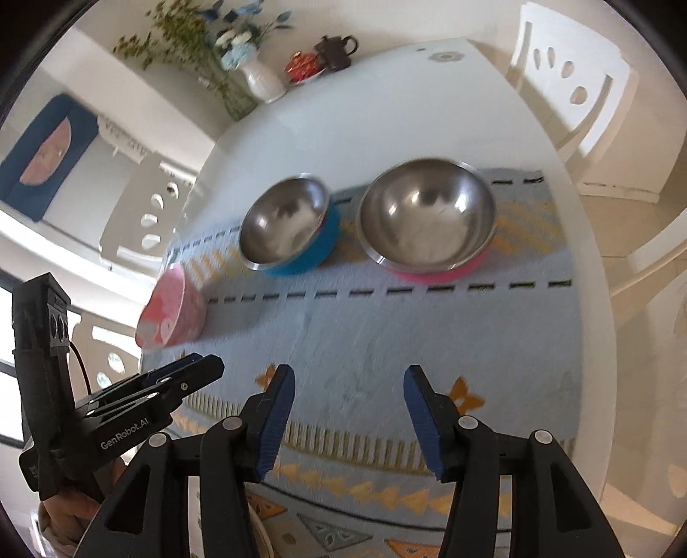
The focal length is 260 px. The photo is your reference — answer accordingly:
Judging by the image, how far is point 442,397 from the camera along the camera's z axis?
0.088 meters

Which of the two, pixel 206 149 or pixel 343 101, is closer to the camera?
pixel 343 101

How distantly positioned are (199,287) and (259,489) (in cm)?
31.5

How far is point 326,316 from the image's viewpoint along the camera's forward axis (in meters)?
0.267

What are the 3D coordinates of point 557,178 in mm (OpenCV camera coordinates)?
(234, -139, 199)

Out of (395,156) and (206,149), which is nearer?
(395,156)

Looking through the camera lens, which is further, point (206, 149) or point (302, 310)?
point (206, 149)

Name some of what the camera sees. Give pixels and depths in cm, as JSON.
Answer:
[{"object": "pink steel bowl", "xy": [427, 219], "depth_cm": 22.5}, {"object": "blue bowl", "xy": [285, 225], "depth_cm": 28.8}]

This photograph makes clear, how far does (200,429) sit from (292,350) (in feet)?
0.628

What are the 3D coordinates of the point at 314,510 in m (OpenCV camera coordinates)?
(-0.032, 0.205, 0.203)

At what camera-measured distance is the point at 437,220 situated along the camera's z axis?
22.1cm

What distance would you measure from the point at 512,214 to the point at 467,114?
0.192 metres

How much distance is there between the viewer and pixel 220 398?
0.296 meters

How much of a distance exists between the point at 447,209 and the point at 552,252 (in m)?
0.111

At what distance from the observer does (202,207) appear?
47.9 cm

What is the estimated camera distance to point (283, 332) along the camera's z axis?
283mm

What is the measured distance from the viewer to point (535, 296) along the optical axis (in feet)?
0.610

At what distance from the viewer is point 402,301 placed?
0.780 feet
